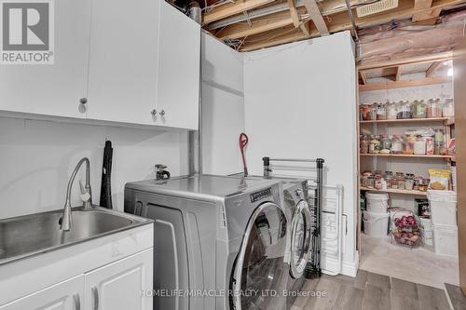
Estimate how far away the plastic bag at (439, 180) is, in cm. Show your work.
Edge pixels: (429, 179), (450, 179)
Actual size ~ 28.2 cm
Apparent size = 450 - 429 = 21 px
Focal length ~ 240 px
Depth = focal length * actual size / apparent size = 240 * 28.2 / 21 = 322.3 cm
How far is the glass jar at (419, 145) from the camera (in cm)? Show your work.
Edge pixels: (419, 137), (419, 154)
Actual size ~ 24.4 cm
Apparent size = 154 - 137 = 17 px
Depth = focal length * actual size / apparent size = 240 * 24.4 / 17 = 344.5 cm
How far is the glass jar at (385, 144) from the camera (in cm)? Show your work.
Edge pixels: (386, 135), (385, 153)
Actual size ~ 28.3 cm
Apparent size = sqrt((386 - 385)**2 + (153 - 135)**2) = 18 px
Depth = focal length * actual size / apparent size = 240 * 28.3 / 18 = 377.3 cm
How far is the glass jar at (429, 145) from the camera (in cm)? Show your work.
Edge pixels: (428, 136), (430, 155)
Actual size ~ 25.4 cm
Apparent size = sqrt((430 - 428)**2 + (155 - 136)**2) = 19 px
Depth = focal length * actual size / apparent size = 240 * 25.4 / 19 = 320.8 cm
